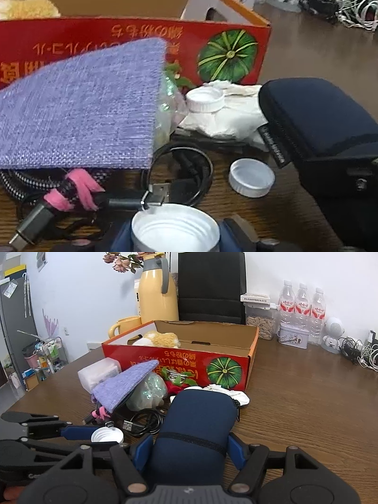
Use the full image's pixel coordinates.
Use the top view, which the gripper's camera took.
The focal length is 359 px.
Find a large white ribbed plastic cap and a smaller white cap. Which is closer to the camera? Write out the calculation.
Large white ribbed plastic cap: at (175, 244), depth ≈ 14.4 cm
Smaller white cap: at (251, 177), depth ≈ 23.2 cm
Compare the depths: 14.4 < 23.2
Closer: large white ribbed plastic cap
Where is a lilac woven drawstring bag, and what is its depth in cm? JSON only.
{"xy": [74, 116], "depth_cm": 19.8}
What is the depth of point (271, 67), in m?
0.43
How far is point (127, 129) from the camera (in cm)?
18.9
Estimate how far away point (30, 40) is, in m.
0.26
